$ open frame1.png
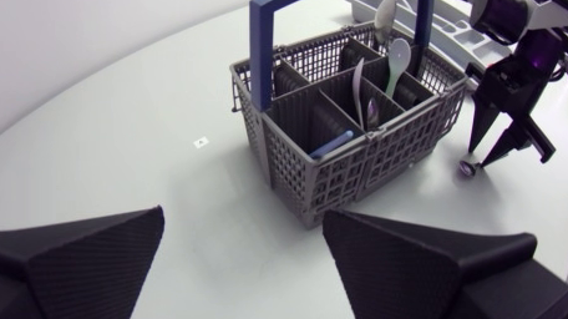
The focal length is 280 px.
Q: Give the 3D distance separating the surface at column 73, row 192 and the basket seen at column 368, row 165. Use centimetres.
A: 37.8
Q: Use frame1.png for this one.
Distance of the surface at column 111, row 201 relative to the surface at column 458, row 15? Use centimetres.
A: 83.6
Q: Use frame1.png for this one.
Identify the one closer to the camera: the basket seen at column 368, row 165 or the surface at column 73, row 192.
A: basket seen at column 368, row 165
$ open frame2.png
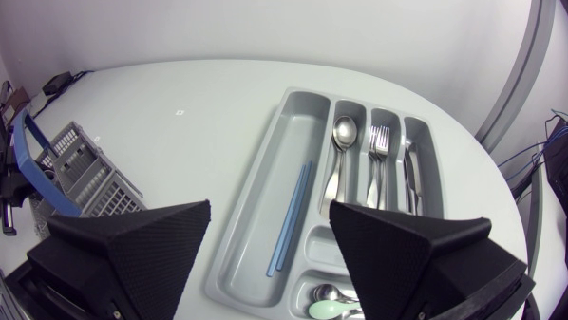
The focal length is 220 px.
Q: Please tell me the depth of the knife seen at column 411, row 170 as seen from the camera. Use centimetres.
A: 33.0
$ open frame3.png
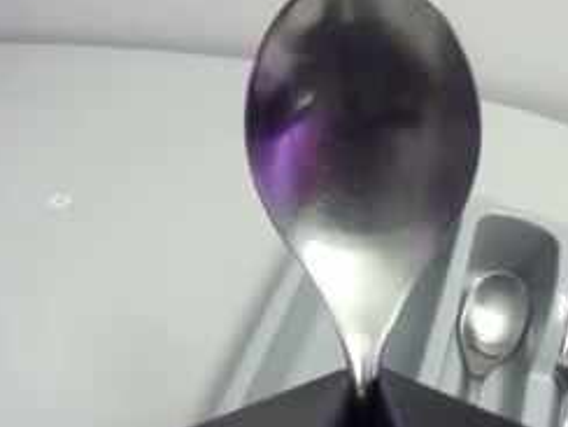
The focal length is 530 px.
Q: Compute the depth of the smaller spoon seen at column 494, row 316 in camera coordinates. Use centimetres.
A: 30.2
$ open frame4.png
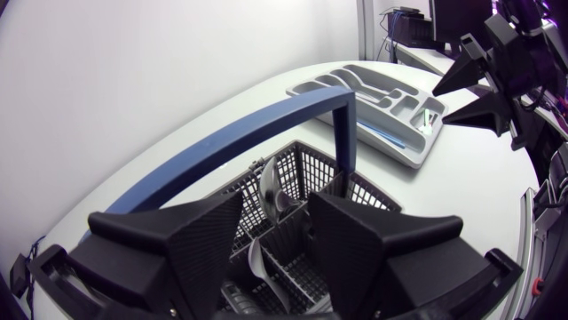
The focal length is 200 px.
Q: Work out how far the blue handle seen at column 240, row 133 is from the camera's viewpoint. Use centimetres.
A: 9.2
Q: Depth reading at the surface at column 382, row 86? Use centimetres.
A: 53.3
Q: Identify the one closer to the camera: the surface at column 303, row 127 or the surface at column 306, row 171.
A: surface at column 306, row 171
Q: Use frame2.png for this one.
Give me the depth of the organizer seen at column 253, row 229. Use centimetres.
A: 27.4
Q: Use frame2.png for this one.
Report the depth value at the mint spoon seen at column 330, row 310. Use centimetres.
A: 19.7
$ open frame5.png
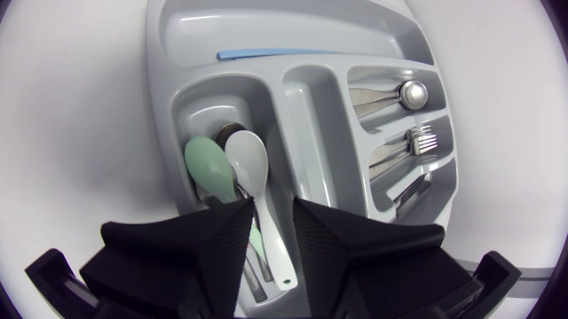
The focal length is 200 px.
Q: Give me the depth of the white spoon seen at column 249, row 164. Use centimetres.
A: 12.8
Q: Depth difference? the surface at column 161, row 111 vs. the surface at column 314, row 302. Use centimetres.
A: 2.2
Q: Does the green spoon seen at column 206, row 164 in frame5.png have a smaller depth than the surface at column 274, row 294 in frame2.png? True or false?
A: true
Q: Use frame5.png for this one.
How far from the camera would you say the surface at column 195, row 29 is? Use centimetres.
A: 13.1
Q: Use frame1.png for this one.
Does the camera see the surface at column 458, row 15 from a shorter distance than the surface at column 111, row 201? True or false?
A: false
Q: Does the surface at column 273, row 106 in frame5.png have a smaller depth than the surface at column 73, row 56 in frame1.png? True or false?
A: true
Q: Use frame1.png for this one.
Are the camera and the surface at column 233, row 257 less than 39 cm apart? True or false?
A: true
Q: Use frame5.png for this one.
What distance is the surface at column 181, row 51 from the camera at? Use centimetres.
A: 12.6
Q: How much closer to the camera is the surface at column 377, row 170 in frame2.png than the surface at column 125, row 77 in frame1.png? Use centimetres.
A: 14.9
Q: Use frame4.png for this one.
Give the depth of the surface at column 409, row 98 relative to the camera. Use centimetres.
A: 41.9
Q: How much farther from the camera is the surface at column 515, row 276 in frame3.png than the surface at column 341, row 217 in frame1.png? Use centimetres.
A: 21.5
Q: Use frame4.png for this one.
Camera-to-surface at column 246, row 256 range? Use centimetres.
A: 14.8
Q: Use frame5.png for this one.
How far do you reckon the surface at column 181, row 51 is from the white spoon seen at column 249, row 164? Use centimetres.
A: 9.8
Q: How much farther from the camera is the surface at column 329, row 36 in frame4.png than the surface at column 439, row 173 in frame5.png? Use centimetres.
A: 65.2
